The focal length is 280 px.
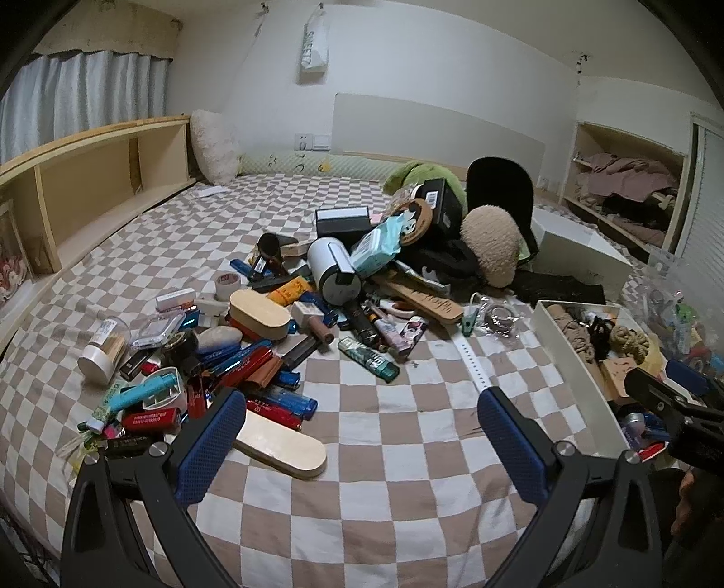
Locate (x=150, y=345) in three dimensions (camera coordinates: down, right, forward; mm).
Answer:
(42, -250, 261)

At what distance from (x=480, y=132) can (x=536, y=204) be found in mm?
465

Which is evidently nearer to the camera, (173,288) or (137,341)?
(137,341)

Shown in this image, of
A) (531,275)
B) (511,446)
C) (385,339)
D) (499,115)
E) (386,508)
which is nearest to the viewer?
(511,446)

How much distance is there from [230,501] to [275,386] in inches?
5.21

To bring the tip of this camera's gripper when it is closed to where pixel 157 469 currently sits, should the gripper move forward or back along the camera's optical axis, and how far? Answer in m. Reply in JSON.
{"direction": "back", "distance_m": 0.077}

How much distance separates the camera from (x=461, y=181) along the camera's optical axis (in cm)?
124.7

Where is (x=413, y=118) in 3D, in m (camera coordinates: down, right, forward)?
(-0.900, 0.254, 1.059)

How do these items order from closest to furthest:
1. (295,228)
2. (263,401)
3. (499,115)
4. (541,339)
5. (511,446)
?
(511,446), (263,401), (541,339), (295,228), (499,115)

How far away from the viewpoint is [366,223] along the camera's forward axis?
465 mm

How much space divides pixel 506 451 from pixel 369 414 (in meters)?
0.193

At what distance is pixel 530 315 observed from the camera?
16.97 inches

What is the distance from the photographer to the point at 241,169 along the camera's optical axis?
3.385ft

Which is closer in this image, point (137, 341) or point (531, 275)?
point (137, 341)

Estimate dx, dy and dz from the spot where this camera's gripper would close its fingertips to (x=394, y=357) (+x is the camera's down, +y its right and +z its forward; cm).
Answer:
(2.2, 4.2, 20.1)

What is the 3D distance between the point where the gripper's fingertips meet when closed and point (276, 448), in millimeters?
130

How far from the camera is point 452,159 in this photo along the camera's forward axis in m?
1.185

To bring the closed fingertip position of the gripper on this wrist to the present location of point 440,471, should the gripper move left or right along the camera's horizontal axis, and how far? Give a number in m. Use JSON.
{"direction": "right", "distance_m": 0.072}

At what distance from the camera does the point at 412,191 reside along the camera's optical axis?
479 mm

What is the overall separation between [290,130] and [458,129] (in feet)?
2.638

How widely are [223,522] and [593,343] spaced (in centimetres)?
51.0

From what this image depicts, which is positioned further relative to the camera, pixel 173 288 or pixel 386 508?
pixel 173 288

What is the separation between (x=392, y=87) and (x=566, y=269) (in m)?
1.079

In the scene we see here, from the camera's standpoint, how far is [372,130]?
43.01 inches

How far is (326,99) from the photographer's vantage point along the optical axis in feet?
3.242

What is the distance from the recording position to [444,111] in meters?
1.031

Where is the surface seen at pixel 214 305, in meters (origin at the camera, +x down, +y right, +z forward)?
(-0.007, -0.191, 0.331)
